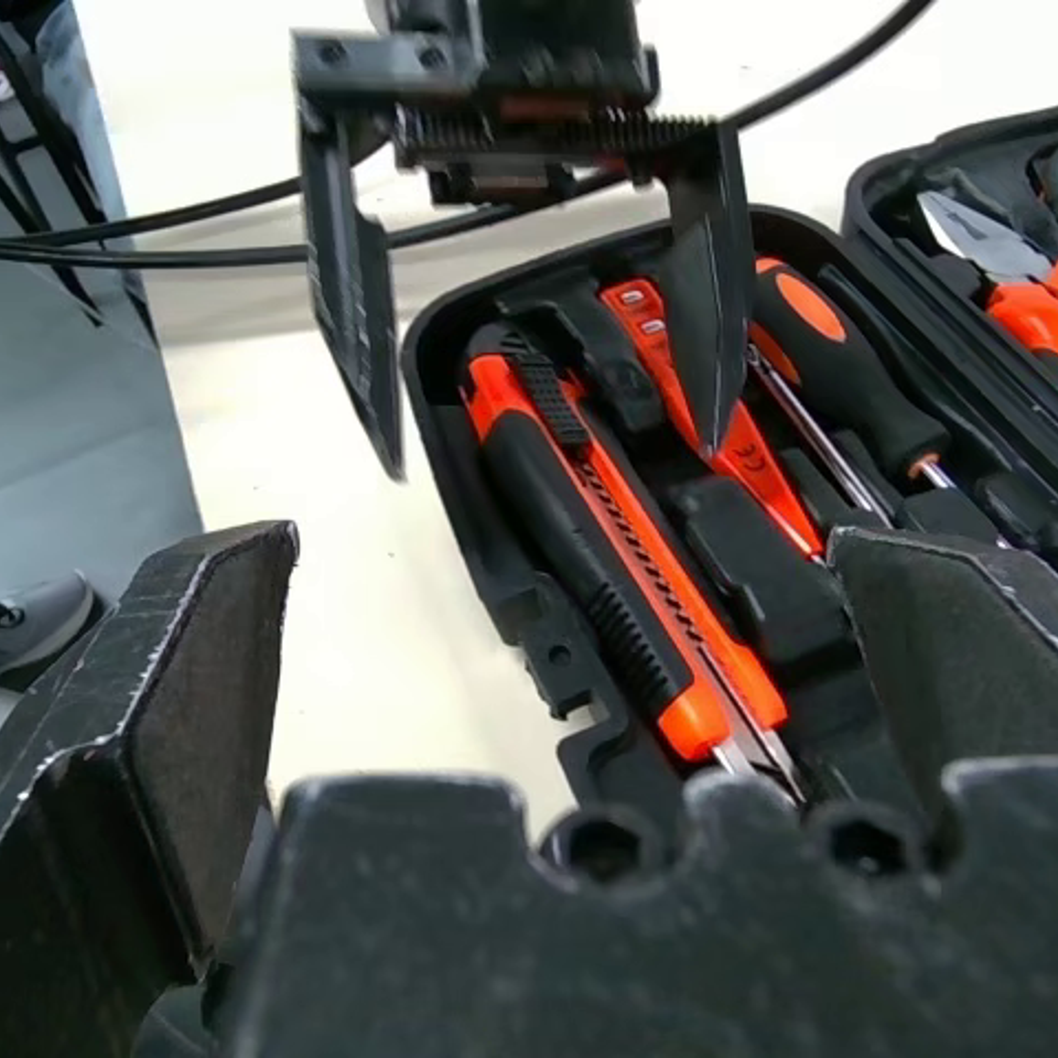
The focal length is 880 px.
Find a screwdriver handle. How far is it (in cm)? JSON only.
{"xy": [810, 340], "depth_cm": 24.3}
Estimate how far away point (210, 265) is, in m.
0.309
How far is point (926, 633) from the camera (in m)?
0.082
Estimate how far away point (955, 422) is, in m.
0.226
